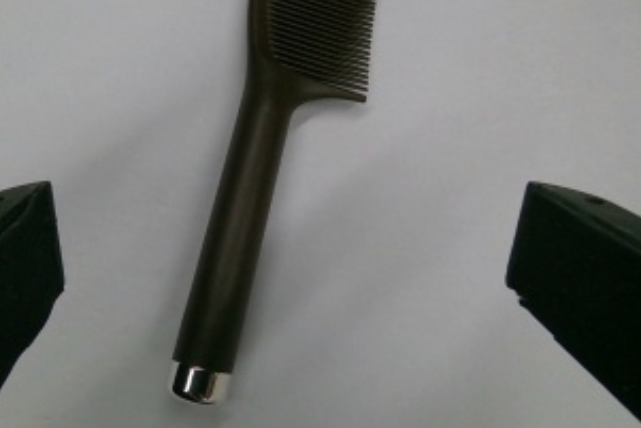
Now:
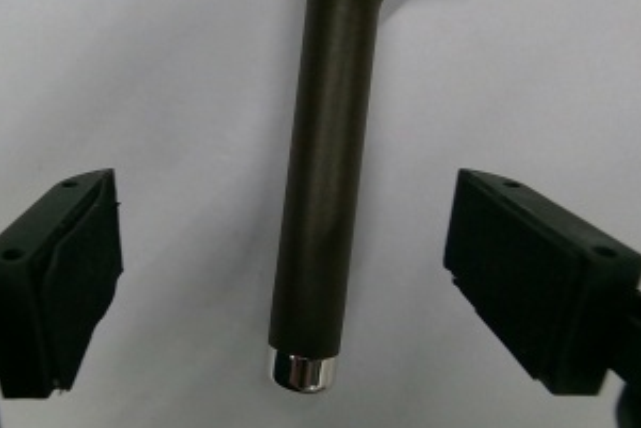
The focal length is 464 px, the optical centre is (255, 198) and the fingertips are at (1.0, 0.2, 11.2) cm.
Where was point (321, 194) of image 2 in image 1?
[234, 234]
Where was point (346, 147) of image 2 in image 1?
[256, 203]
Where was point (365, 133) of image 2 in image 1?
[272, 196]
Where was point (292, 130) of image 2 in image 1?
[217, 189]
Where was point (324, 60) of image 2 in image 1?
[247, 140]
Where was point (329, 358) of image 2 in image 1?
[224, 374]
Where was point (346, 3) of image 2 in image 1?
[268, 105]
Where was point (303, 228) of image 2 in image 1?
[216, 259]
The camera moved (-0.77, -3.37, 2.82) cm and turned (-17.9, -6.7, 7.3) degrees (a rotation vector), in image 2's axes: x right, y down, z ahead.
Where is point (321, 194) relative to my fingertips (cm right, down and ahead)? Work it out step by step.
In image 1: (234, 234)
Lens distortion: small
Without the rotation = (234, 234) rotated by (17.9, 6.7, -7.3) degrees = (284, 86)
Parallax in y = 86 − 194 = -108 px
Pixels from centre = 86 − 198 = -112 px
Depth = (focal length × move down − pixels from centre × move ahead) / parallax = (464 × (-3.37) − (-112) × 2.82) / (-108) = (-1563.68 − (-315.84)) / (-108) = -1247.84 / (-108) = 11.6 cm
Right of the camera = (x − centre x) × depth / focal length = (321 − 255) × 11.6 / 464 = 1.7 cm
Down from the camera = (y − centre y) × depth / focal length = (194 − 198) × 11.6 / 464 = -0.1 cm
Offset = (right, down, depth) − fingertips = (1.7, -0.1, 11.6) − (1.0, 0.2, 11.2) = (0.7, -0.3, 0.4) cm
Between the fingers? yes
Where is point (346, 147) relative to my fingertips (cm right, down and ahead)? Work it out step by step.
In image 1: (256, 203)
Lens distortion: small
Without the rotation = (256, 203) rotated by (17.9, 6.7, -7.3) degrees = (303, 50)
Parallax in y = 50 − 147 = -97 px
Pixels from centre = 50 − 198 = -148 px
Depth = (focal length × move down − pixels from centre × move ahead) / parallax = (464 × (-3.37) − (-148) × 2.82) / (-97) = (-1563.68 − (-417.36)) / (-97) = -1146.32 / (-97) = 11.8 cm
Right of the camera = (x − centre x) × depth / focal length = (346 − 255) × 11.8 / 464 = 2.3 cm
Down from the camera = (y − centre y) × depth / focal length = (147 − 198) × 11.8 / 464 = -1.3 cm
Offset = (right, down, depth) − fingertips = (2.3, -1.3, 11.8) − (1.0, 0.2, 11.2) = (1.3, -1.5, 0.6) cm
Between the fingers? maybe
